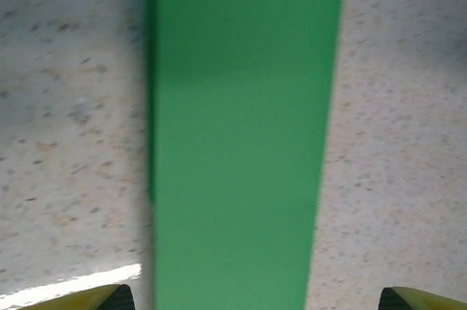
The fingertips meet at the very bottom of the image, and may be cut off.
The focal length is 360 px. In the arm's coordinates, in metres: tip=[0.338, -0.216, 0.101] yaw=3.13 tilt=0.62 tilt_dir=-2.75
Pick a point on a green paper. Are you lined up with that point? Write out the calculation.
Green paper: pixel (243, 30)
Where the gripper would land if it went straight down: (156, 213)
Offset right in the image ≈ 0.043 m
Offset up in the image ≈ 0.078 m
Image right, in the arm's axes = (cos(yaw), sin(yaw)) = (cos(3.13), sin(3.13)) = (-1.000, 0.012)
Image up, in the arm's axes = (-sin(yaw), cos(yaw)) = (-0.012, -1.000)
Move = offset right · image right + offset up · image up = 0.043 · (-1.000, 0.012) + 0.078 · (-0.012, -1.000) = (-0.044, -0.077) m
Target = tip + move = (0.338, -0.216) + (-0.044, -0.077) = (0.294, -0.293) m
Length of the move = √((-0.044)² + (-0.077)²) = 0.089 m
Lined up (within 0.02 m)? 0.089 ≥ 0.02, so no
